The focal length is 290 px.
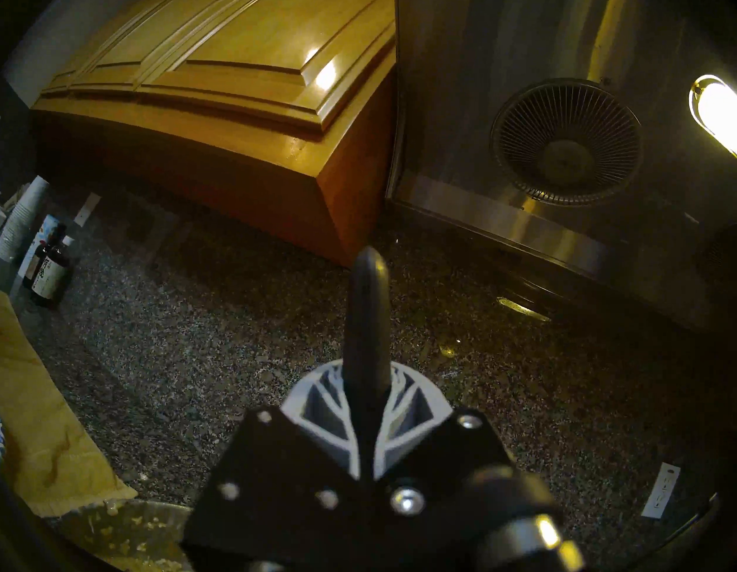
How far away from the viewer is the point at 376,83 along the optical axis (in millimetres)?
355

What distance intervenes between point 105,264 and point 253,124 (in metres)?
0.641

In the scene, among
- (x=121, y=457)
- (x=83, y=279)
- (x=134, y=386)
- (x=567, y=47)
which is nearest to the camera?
(x=567, y=47)

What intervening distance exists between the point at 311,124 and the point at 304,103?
30mm

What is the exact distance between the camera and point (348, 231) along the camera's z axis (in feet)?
1.545

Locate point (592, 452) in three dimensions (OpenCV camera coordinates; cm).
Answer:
(39.1, 29.2, 42.2)

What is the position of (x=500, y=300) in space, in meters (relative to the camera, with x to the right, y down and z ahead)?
(0.247, 0.028, 0.525)

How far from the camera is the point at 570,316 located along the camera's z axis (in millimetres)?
500

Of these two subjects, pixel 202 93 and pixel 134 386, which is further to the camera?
pixel 134 386

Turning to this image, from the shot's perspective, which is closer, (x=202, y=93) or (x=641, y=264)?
(x=202, y=93)

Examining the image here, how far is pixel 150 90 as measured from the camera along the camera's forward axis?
0.392m

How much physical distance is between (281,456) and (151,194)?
908mm

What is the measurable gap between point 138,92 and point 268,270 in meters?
0.414

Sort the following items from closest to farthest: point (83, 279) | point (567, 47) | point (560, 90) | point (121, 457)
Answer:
1. point (567, 47)
2. point (560, 90)
3. point (121, 457)
4. point (83, 279)

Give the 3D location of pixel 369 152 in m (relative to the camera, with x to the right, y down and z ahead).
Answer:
(0.001, -0.199, 0.416)

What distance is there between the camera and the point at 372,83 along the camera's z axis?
354mm

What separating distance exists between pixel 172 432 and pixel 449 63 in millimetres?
775

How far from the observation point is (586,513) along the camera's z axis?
388 mm

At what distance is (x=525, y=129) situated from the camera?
1.179 ft

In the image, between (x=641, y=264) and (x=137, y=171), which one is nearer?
(x=641, y=264)

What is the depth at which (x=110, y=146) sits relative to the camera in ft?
1.866

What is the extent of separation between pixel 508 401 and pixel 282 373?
1.330ft

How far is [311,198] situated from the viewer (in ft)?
1.185
